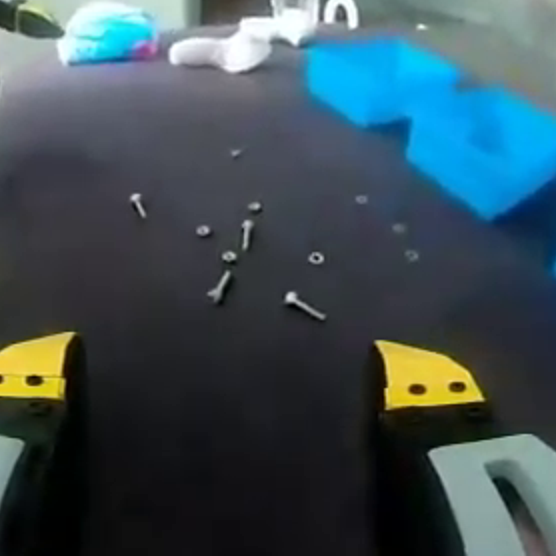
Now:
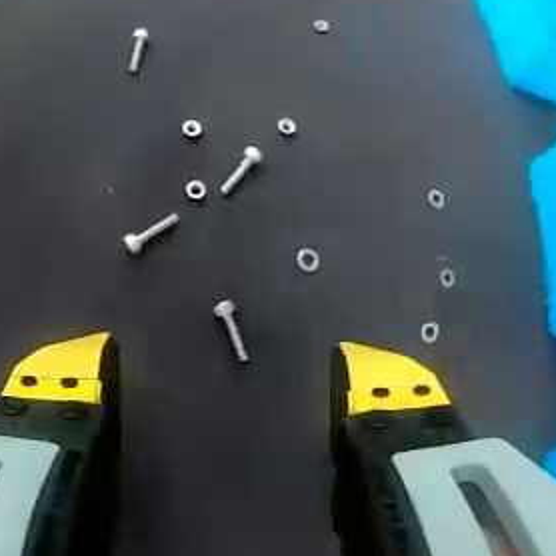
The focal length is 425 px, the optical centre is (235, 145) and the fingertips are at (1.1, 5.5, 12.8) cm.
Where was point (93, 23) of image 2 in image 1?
[94, 204]
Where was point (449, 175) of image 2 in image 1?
[362, 184]
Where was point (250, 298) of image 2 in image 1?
[299, 289]
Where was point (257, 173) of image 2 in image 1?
[255, 234]
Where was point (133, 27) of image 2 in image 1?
[127, 195]
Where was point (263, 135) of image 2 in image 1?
[244, 216]
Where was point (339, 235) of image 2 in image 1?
[323, 241]
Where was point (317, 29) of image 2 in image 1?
[234, 155]
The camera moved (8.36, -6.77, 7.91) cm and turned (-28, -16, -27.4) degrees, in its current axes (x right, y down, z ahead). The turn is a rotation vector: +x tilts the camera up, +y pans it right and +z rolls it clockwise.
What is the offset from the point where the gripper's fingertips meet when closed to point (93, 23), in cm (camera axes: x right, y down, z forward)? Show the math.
Match in image 1: (94, 204)
Lens distortion: large, but it has little effect on this depth
Without the rotation = (94, 204) rotated by (28, 16, 27.4) degrees = (249, -48)
Parallax in x = 249 − 93 = 156 px
Pixels from centre = 249 − 235 = 14 px
Depth = (focal length × move right − pixels from centre × move ahead) / parallax = (425 × 8.36 − 14 × 7.91) / 156 = (3553 − 110.74) / 156 = 3442.26 / 156 = 22.1 cm
Right of the camera ≈ -8.0 cm
Down from the camera ≈ -6.8 cm
Offset = (right, down, depth) − fingertips = (-8.0, -6.8, 22.1) − (1.1, 5.5, 12.8) = (-9.1, -12.3, 9.3) cm
Between the fingers? no
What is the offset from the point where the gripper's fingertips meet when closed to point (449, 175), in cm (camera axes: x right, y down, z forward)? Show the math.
Match in image 1: (362, 184)
Lens distortion: large, but it has little effect on this depth
Without the rotation = (362, 184) rotated by (28, 16, 27.4) degrees = (528, 65)
Parallax in y = 65 − 175 = -110 px
Pixels from centre = 65 − 145 = -80 px
Depth = (focal length × move down − pixels from centre × move ahead) / parallax = (425 × (-6.77) − (-80) × 7.91) / (-110) = (-2877.25 − (-632.8)) / (-110) = -2244.45 / (-110) = 20.4 cm
Right of the camera ≈ 11.2 cm
Down from the camera ≈ 1.6 cm
Offset = (right, down, depth) − fingertips = (11.2, 1.6, 20.4) − (1.1, 5.5, 12.8) = (10.1, -3.9, 7.6) cm
Between the fingers? no
